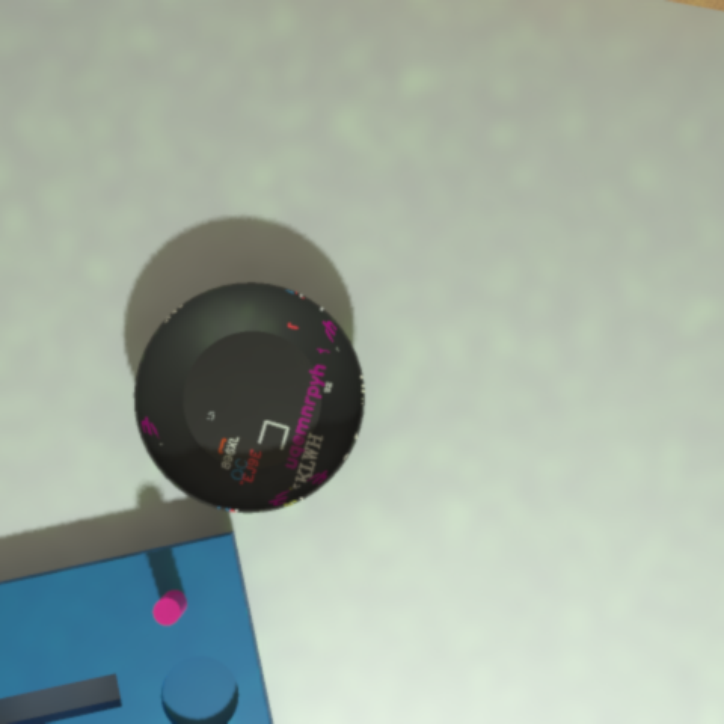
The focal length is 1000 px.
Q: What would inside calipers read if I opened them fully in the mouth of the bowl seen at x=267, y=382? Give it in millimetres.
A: 97
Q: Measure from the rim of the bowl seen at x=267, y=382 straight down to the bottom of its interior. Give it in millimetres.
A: 22
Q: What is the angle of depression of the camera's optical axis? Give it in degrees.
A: 84
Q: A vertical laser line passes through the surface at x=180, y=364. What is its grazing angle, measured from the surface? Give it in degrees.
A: 47
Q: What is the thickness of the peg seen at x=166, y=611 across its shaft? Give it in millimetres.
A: 11
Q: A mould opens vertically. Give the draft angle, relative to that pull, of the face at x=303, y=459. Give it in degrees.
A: 47
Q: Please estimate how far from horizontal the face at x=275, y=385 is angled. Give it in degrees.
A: 0
